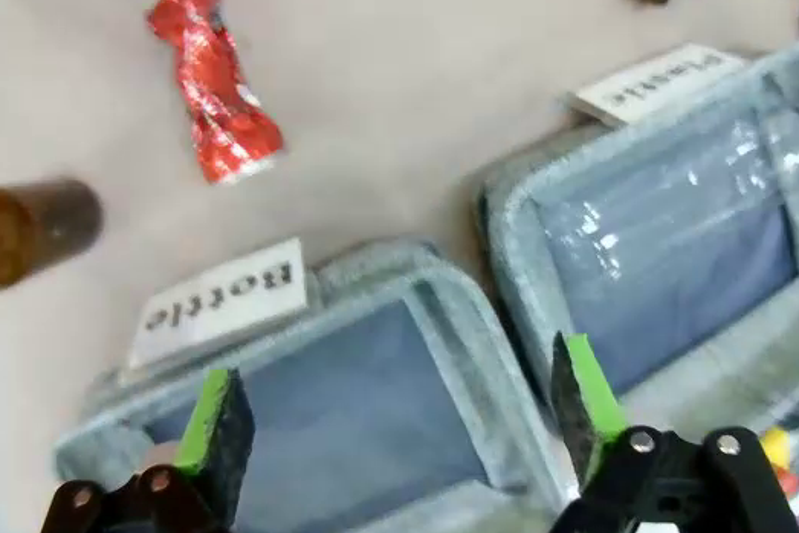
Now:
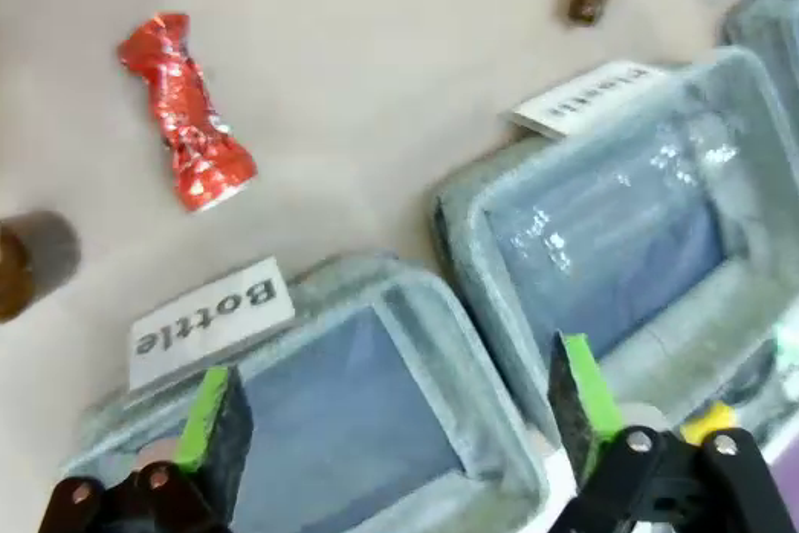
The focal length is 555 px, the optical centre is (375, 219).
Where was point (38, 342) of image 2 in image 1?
[57, 309]
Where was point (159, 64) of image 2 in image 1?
[184, 32]
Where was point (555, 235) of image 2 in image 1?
[609, 236]
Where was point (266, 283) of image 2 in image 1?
[284, 266]
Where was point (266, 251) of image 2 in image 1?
[293, 230]
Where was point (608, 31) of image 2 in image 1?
[682, 12]
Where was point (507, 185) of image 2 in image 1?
[557, 176]
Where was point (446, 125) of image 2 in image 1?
[496, 106]
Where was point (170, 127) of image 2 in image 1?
[193, 97]
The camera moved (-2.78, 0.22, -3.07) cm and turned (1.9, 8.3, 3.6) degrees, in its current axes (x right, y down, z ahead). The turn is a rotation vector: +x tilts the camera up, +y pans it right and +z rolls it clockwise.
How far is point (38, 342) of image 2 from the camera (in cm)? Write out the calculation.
Same point in image 1: (57, 309)
Lens distortion: too large to triangulate
Estimated depth ≈ 33.3 cm
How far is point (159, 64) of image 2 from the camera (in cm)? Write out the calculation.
Same point in image 1: (184, 32)
Lens distortion: too large to triangulate
Estimated depth ≈ 29.9 cm
